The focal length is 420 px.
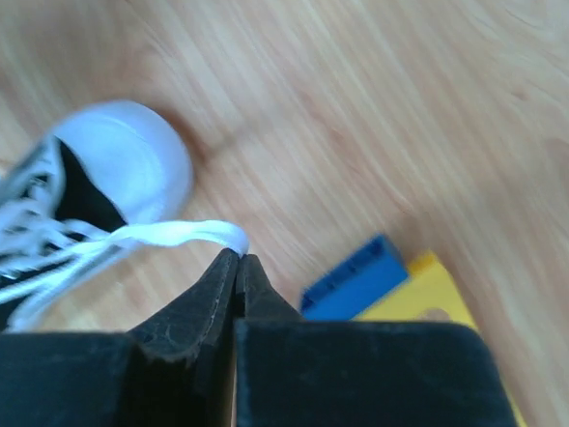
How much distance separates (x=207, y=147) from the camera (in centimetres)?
26.1

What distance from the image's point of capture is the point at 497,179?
23.0 centimetres

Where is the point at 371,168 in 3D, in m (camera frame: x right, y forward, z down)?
(0.050, 0.243, -0.026)

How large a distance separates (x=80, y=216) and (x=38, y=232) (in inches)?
0.94

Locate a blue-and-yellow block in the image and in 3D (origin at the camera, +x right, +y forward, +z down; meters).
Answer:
(357,280), at (0.038, 0.223, 0.036)

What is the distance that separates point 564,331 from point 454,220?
0.09m

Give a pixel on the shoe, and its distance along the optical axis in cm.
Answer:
[125,164], 22.9 cm

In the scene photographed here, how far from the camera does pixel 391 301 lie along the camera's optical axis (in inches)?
8.81

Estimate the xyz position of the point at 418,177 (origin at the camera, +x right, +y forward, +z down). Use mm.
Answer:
(75, 238, -20)

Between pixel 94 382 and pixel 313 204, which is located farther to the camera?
pixel 313 204

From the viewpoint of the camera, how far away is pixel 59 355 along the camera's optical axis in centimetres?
3.2

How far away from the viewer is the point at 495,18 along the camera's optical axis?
0.22 m

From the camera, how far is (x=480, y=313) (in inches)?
9.69

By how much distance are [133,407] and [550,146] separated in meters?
0.24

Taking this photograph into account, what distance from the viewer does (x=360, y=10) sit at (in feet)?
0.75

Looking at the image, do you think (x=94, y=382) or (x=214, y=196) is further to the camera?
(x=214, y=196)

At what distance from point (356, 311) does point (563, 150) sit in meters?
0.14

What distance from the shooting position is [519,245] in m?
0.23

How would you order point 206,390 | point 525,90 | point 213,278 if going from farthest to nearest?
point 525,90 → point 213,278 → point 206,390
